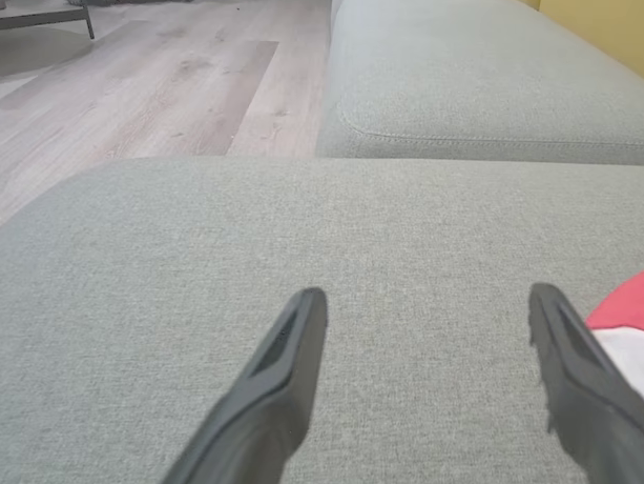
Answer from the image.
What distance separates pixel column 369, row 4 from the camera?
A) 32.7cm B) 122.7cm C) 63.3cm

B)

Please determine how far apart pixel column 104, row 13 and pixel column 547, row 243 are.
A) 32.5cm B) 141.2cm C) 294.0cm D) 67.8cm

C)

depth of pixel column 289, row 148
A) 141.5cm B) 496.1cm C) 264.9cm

A)

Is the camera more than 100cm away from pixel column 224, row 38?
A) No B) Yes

B)

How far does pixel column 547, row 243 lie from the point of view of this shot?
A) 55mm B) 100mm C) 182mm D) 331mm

D)

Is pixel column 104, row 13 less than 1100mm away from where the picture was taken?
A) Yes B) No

B)

